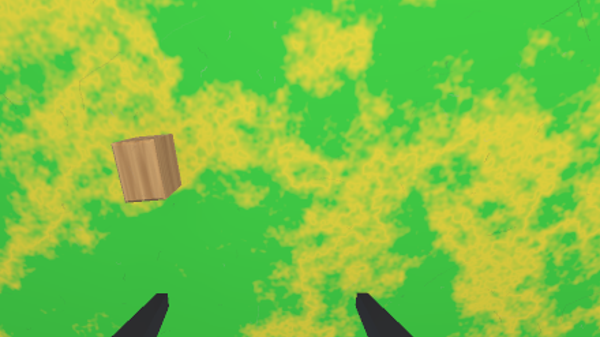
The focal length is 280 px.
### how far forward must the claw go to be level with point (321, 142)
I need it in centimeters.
Along the tool axis, point (321, 142) sits beyond the tool tip by 1.8 centimeters.

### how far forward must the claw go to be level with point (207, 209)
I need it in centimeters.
Along the tool axis, point (207, 209) sits beyond the tool tip by 1.9 centimeters.

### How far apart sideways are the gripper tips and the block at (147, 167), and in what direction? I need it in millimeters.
Seen from the wrist camera, the block at (147, 167) is offset from the fingertips by 51 millimeters left.

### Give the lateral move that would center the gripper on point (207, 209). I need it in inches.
Measured left/right from the fingertips, point (207, 209) sits 1.2 inches left.

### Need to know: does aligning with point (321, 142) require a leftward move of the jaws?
No

